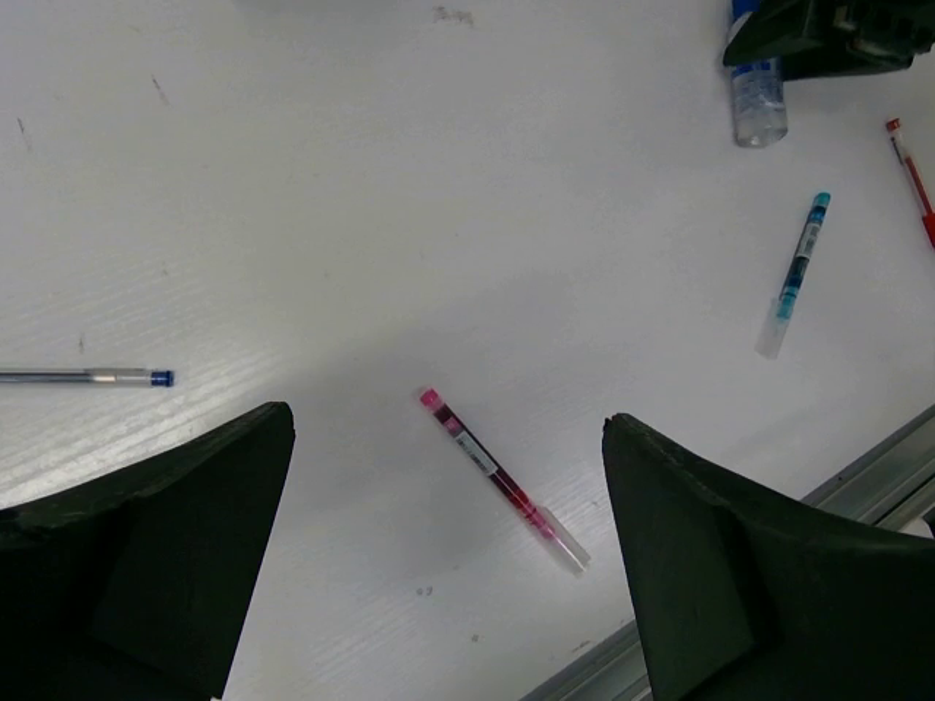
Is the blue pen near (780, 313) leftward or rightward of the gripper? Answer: right
